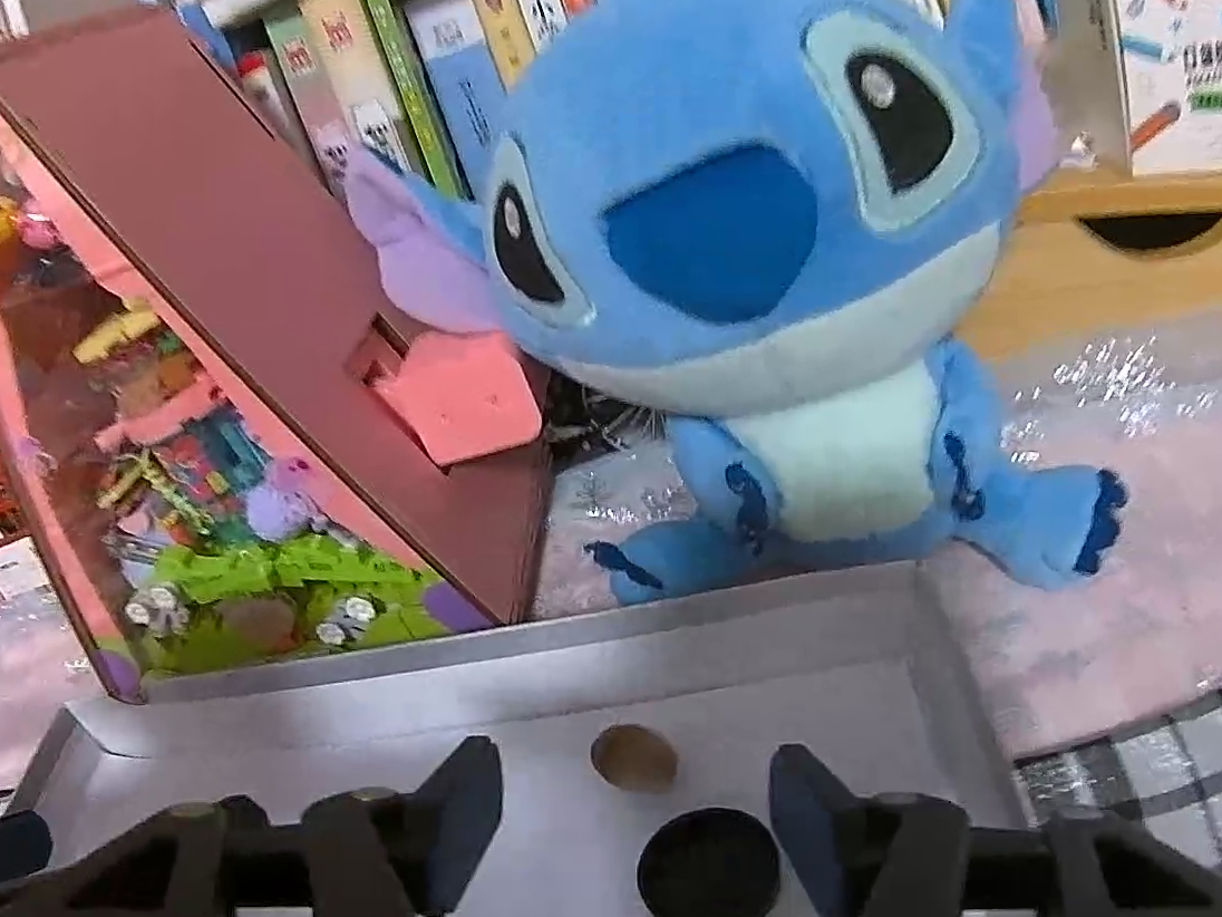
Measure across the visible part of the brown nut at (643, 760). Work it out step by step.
Real span ~ 2.3 cm
Edges: (590, 747), (678, 769)
Span in the image = sqrt((678 - 590)**2 + (769 - 747)**2) = 91 px
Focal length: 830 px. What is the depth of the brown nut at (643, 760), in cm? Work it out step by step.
Distance = focal length * real span / span in the image = 830 * 2.3 / 91 = 21.0 cm
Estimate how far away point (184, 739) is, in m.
0.251
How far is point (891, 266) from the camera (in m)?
0.174
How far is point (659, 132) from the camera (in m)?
0.160
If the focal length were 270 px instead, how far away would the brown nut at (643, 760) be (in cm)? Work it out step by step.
Distance = focal length * real span / span in the image = 270 * 2.3 / 91 = 6.8 cm
